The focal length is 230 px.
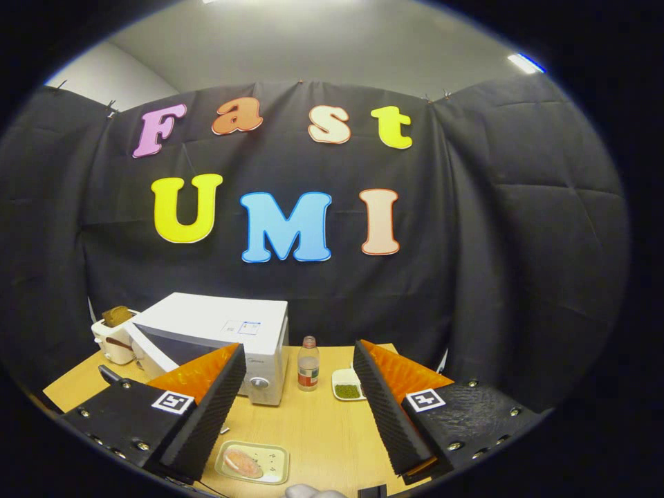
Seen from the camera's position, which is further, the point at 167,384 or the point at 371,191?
the point at 371,191

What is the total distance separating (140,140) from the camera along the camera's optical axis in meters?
0.639

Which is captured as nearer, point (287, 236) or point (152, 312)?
point (152, 312)

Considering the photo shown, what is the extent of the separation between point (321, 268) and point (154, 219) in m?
0.754

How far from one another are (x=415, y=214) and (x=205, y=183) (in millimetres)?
898

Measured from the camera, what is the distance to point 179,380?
0.239 ft

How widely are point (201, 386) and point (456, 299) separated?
97.3cm

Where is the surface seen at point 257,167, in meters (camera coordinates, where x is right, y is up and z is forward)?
(-0.285, 0.375, 0.794)

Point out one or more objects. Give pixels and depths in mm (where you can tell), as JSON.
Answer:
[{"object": "small bottle", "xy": [308, 364], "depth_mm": 516}, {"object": "white microwave", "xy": [228, 328], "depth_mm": 465}, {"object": "small pale tray", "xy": [254, 462]}]

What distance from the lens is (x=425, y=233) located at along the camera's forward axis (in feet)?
3.065

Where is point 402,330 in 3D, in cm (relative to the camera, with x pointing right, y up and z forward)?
(34.3, -42.9, 94.7)

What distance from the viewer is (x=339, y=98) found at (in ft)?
2.724

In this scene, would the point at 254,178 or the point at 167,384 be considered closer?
the point at 167,384

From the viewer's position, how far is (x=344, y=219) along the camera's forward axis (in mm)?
878

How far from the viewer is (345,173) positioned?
866 mm

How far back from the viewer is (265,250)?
83.0 cm

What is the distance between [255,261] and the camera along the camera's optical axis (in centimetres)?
82.6

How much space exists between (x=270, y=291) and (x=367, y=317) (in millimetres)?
433
